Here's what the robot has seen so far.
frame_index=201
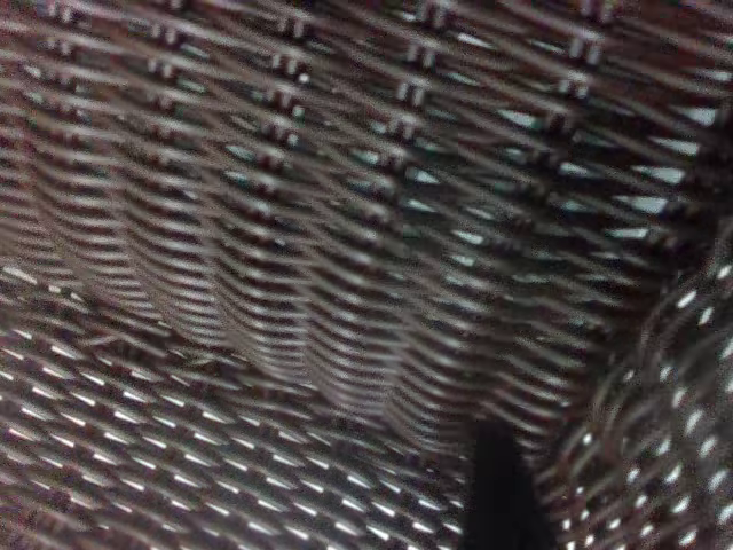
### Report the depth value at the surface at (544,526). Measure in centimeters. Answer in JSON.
{"value_cm": 9.0}

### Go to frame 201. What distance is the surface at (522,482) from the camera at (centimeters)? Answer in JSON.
{"value_cm": 10.0}

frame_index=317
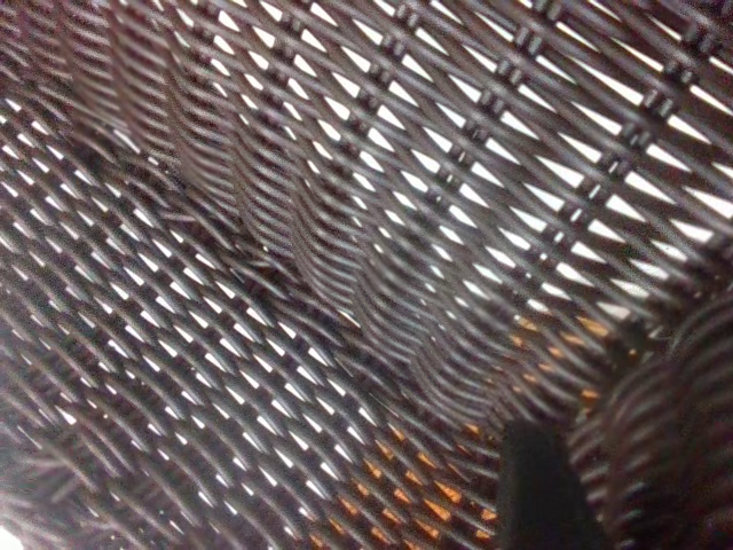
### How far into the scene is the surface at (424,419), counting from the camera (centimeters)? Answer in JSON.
{"value_cm": 18.5}

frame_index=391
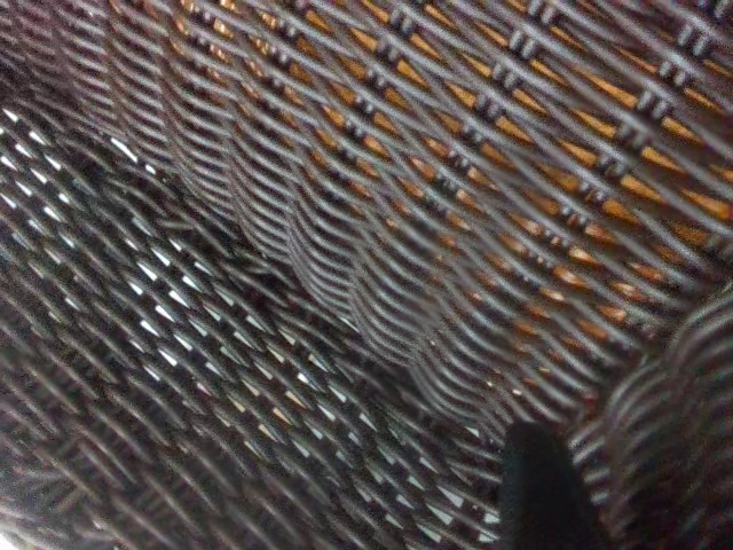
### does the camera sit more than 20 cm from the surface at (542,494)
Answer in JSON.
{"value": false}

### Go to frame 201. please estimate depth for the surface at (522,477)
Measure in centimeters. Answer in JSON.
{"value_cm": 10.2}

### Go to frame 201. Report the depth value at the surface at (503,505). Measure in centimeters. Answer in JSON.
{"value_cm": 9.4}

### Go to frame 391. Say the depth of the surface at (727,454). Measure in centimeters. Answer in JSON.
{"value_cm": 11.7}

